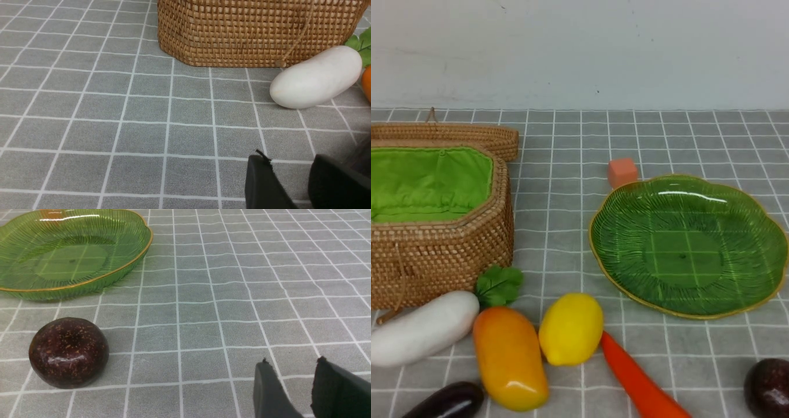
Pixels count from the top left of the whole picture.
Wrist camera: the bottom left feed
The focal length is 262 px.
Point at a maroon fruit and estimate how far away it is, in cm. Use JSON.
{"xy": [68, 352], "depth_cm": 22.4}
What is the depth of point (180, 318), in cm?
32.5
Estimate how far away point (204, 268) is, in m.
0.406
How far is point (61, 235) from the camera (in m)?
0.457
